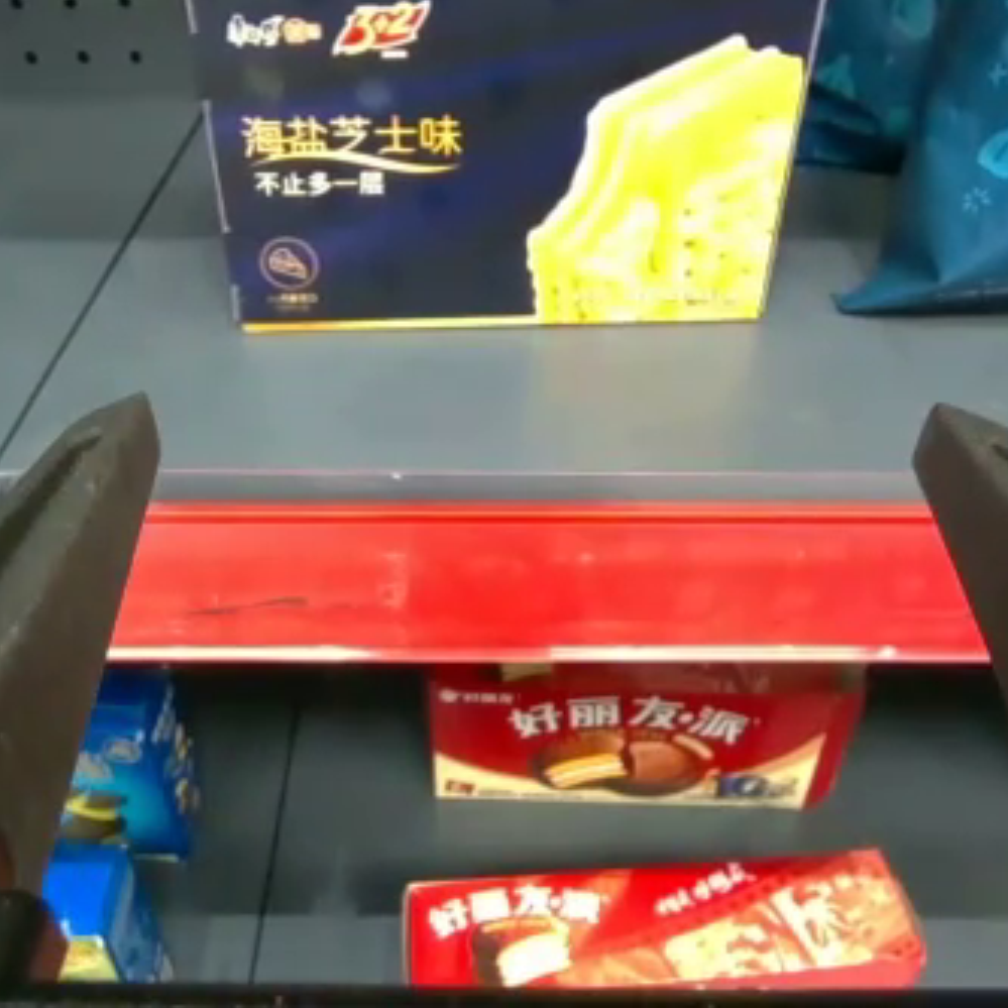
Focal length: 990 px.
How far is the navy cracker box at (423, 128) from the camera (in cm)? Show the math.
Real size ≈ 16.4 cm
Endpoints: (206, 132), (796, 122)
Size in the image = √((796 − 206)² + (132 − 122)²) = 590 px
Depth = focal length × real size / size in the image = 990 × 16.4 / 590 = 27.5 cm
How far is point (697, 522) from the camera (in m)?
0.242
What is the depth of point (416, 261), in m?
0.293
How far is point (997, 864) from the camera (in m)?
0.612
